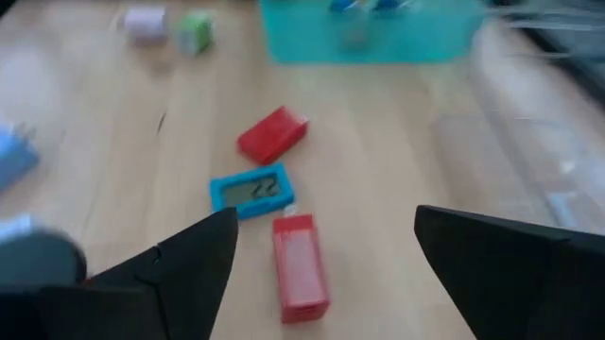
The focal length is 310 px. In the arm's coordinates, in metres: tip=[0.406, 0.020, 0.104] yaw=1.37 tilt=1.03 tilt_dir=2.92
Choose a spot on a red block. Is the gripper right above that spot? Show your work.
Red block: at (301, 277)
Where the gripper would land: (314, 292)
Gap right in the image ≈ -0.008 m
Gap up in the image ≈ 0.009 m
Image right, in the arm's axes = (cos(yaw), sin(yaw)) = (cos(1.37), sin(1.37)) = (0.199, 0.980)
Image up, in the arm's axes = (-sin(yaw), cos(yaw)) = (-0.980, 0.199)
Move = gap right · image right + gap up · image up = -0.008 · (0.199, 0.980) + 0.009 · (-0.980, 0.199) = (-0.010, -0.006) m
Goal = tip + move = (0.406, 0.020) + (-0.010, -0.006) = (0.396, 0.014) m
Distance to move = √((-0.010)² + (-0.006)²) = 0.012 m
Lined up (within 0.02 m)? 0.012 < 0.02, so yes
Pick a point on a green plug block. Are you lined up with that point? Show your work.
Green plug block: at (194, 39)
Where the gripper would land: (314, 292)
Gap right in the image ≈ -0.133 m
Gap up in the image ≈ 0.289 m
Image right, in the arm's axes = (cos(yaw), sin(yaw)) = (cos(1.37), sin(1.37)) = (0.199, 0.980)
Image up, in the arm's axes = (-sin(yaw), cos(yaw)) = (-0.980, 0.199)
Move = gap right · image right + gap up · image up = -0.133 · (0.199, 0.980) + 0.289 · (-0.980, 0.199) = (-0.310, -0.073) m
Goal = tip + move = (0.406, 0.020) + (-0.310, -0.073) = (0.096, -0.053) m
Distance to move = √((-0.310)² + (-0.073)²) = 0.318 m
Lined up (within 0.02 m)? 0.318 ≥ 0.02, so no
